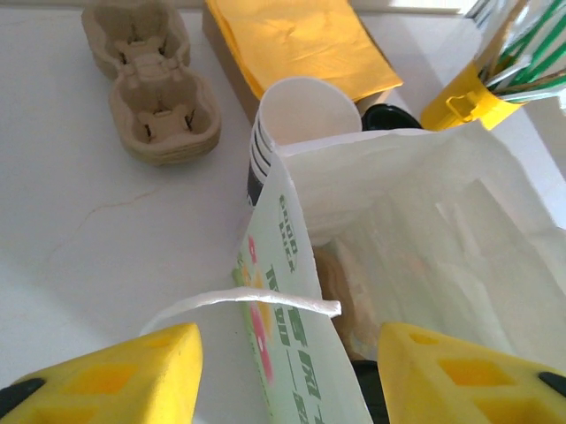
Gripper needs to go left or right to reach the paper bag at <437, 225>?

Right.

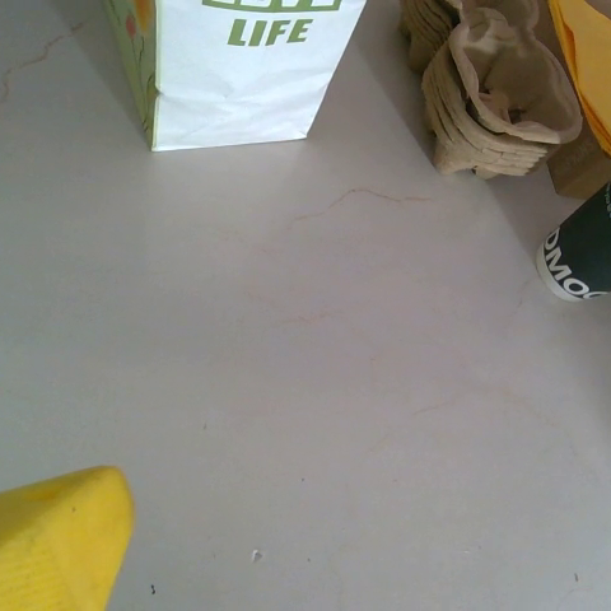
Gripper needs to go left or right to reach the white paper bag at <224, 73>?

Left.

